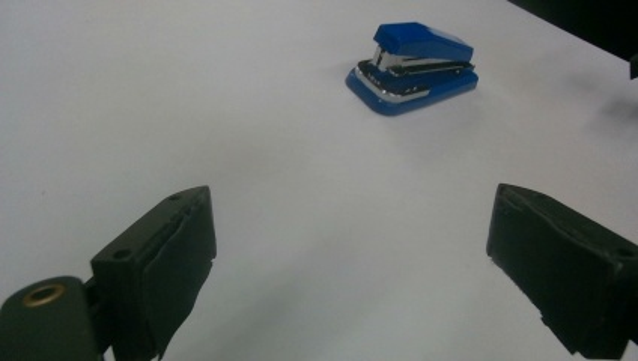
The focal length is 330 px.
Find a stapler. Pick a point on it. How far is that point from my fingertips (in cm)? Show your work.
Where the fingertips would meet: at (347, 202), depth ~ 11.4 cm
Stapler: at (417, 72), depth ~ 26.5 cm
Ahead = object depth - fingertip depth = 26.5 - 11.4 = 15.1 cm
Right of the fingertips ~ 7.0 cm
Down from the fingertips ~ -9.5 cm
Distance = sqrt(ahead**2 + right**2 + down**2) = sqrt(15.1**2 + 7.0**2 + (-9.5)**2) = 19.2 cm
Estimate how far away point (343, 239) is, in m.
0.176
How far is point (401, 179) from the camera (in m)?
0.215
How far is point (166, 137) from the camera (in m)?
0.196
